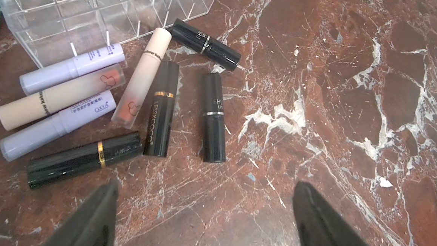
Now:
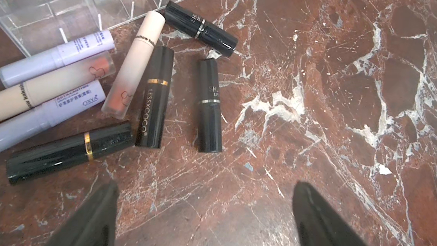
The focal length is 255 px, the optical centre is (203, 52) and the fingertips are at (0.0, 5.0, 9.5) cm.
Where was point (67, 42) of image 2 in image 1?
[78, 56]
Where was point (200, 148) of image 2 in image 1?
[205, 158]
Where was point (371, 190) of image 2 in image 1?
[372, 202]
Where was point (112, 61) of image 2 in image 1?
[123, 73]
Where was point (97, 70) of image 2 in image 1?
[109, 79]
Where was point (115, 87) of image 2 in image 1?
[124, 98]
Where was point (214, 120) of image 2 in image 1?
[218, 131]
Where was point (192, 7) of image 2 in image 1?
[198, 24]
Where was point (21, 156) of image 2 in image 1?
[39, 163]
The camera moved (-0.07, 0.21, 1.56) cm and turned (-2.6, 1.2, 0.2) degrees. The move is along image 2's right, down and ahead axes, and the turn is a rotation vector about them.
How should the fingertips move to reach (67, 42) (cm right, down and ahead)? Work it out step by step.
Same point in image 1: (78, 56)
Lens distortion: small
Corrected for the turn = (78, 56) rotated by (2.6, -1.2, -0.2) degrees = (71, 45)
Disparity in x = 71 - 67 = 4 px, too small to triangulate
Depth ≈ 20.3 cm
Right of the camera = (x - centre x) * depth / focal length = (67 - 203) * 20.3 / 255 = -10.8 cm
Down from the camera = (y - centre y) * depth / focal length = (42 - 52) * 20.3 / 255 = -0.8 cm
From the fingertips = (right, down, depth) - fingertips = (-10.8, -0.8, 20.3) - (0.0, 5.0, 9.5) = (-10.8, -5.8, 10.8) cm
Between the fingers? no
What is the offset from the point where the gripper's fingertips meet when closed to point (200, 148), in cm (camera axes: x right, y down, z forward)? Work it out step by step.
Same point in image 1: (205, 158)
Lens distortion: small
Corrected for the turn = (205, 158) rotated by (2.6, -1.2, -0.2) degrees = (200, 145)
Disparity in y = 145 - 148 = -3 px, too small to triangulate
Depth ≈ 20.8 cm
Right of the camera ≈ -0.2 cm
Down from the camera ≈ 7.4 cm
From the fingertips = (right, down, depth) - fingertips = (-0.2, 7.4, 20.8) - (0.0, 5.0, 9.5) = (-0.2, 2.4, 11.3) cm
Between the fingers? no
